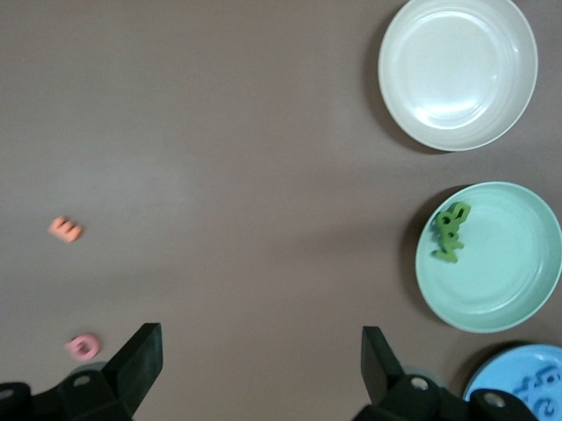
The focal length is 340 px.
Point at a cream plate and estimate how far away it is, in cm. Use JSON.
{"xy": [457, 71], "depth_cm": 43.1}
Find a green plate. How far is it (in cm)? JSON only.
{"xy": [505, 273], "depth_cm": 46.0}
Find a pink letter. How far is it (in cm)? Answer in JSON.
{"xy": [83, 346], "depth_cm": 44.4}
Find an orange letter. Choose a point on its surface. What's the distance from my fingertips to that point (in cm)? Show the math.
Where the fingertips would meet: pixel (262, 342), depth ~ 16.4 cm
Orange letter: pixel (66, 230), depth ~ 42.6 cm
Ahead = object depth - fingertip depth = 42.6 - 16.4 = 26.2 cm
Right of the fingertips ~ -26.4 cm
Down from the fingertips ~ -4.2 cm
Total distance = sqrt(ahead**2 + right**2 + down**2) = sqrt(26.2**2 + (-26.4)**2 + (-4.2)**2) = 37.4 cm
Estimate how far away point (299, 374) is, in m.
0.46
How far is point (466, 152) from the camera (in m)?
0.45
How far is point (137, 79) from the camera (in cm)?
41.5
